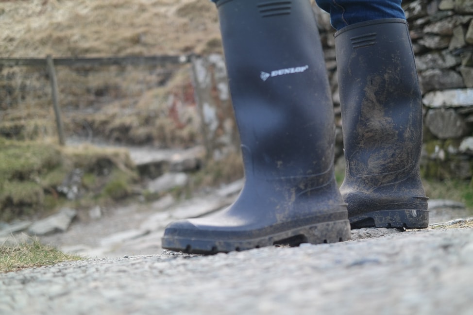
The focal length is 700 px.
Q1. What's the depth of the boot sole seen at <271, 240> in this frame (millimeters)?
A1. about 1038 mm

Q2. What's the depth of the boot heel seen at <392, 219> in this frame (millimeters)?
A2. about 1193 mm

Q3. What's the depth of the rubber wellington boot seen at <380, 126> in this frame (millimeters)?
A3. about 1195 mm

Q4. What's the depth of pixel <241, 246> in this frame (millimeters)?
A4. about 1029 mm

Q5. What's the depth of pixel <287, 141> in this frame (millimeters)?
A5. about 1053 mm

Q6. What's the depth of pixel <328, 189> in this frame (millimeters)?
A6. about 1070 mm

